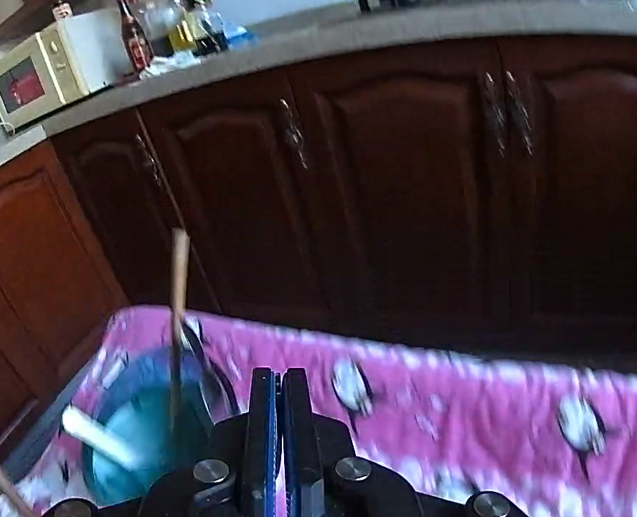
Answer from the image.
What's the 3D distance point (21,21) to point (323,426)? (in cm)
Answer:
~181.2 cm
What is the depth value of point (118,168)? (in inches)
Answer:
~43.1 in
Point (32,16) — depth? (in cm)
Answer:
~120.4 cm
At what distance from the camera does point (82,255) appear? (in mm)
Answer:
~1252 mm
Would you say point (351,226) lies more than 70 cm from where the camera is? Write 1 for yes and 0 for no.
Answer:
1
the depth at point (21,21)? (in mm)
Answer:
~1203 mm
